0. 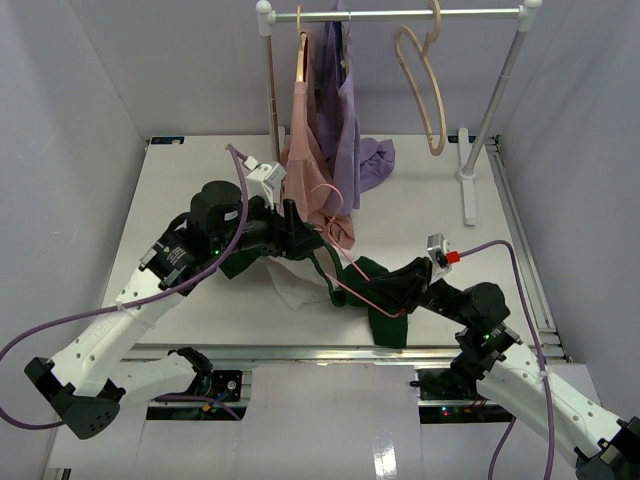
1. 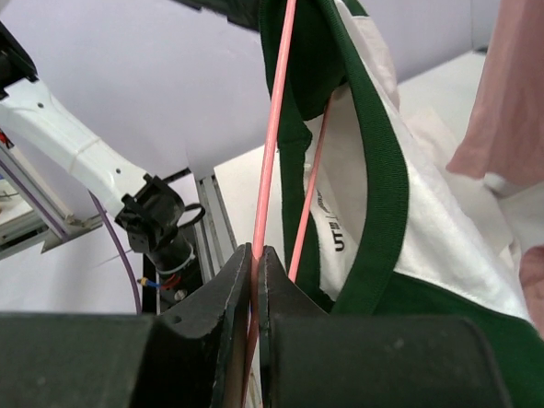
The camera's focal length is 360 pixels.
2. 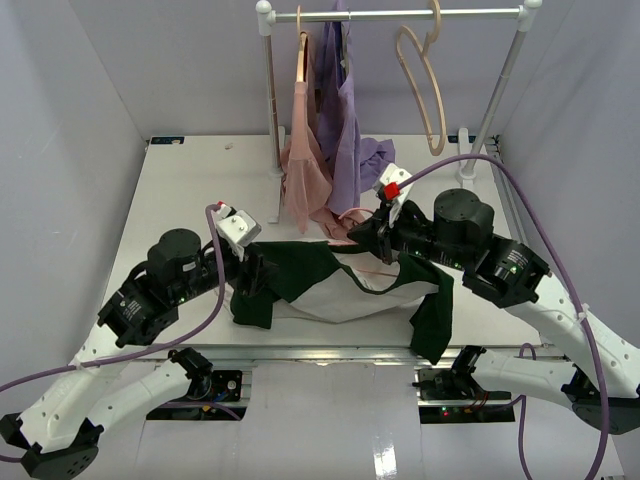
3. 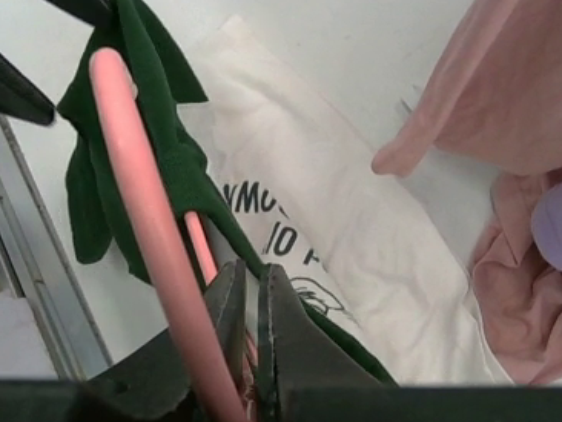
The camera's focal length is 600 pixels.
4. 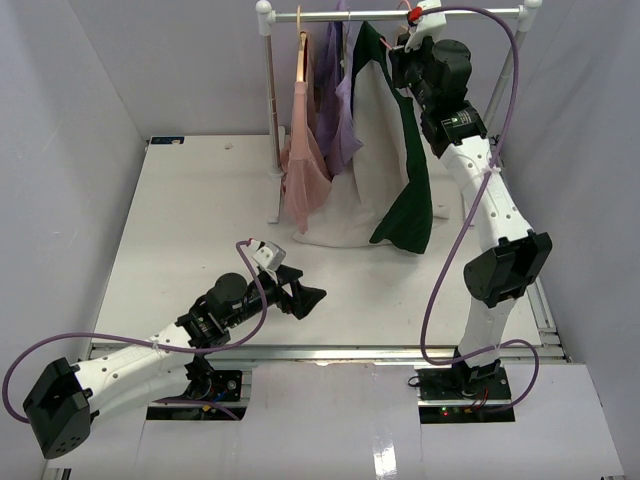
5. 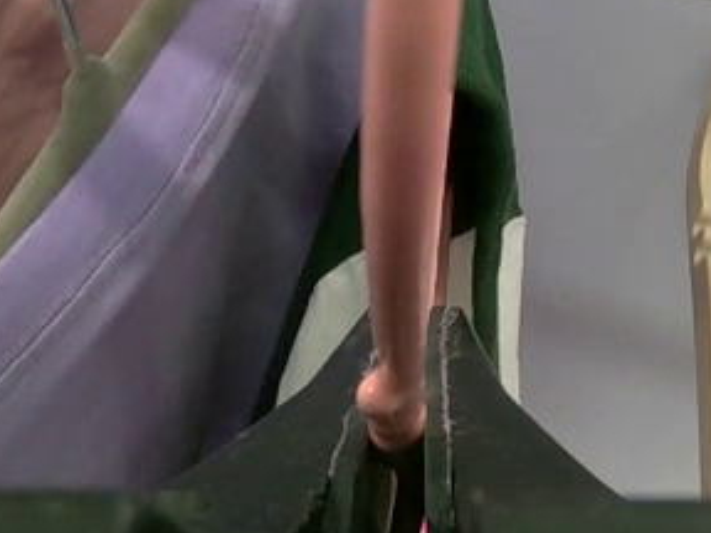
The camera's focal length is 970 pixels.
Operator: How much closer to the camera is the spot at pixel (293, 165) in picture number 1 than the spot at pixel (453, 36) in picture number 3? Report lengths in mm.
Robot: 126 mm
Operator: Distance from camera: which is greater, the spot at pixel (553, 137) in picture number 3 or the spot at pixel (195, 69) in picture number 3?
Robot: The spot at pixel (195, 69) in picture number 3
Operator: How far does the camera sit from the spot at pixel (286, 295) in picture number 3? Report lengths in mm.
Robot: Roughly 118 mm
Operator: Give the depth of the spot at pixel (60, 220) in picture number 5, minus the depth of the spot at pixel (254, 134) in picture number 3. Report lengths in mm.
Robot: -364 mm
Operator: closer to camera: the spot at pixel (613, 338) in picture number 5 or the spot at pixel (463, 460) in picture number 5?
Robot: The spot at pixel (463, 460) in picture number 5
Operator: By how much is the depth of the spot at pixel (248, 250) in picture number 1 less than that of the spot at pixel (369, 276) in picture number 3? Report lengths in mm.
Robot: 383 mm
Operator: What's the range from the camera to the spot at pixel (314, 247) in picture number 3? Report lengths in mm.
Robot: Roughly 529 mm
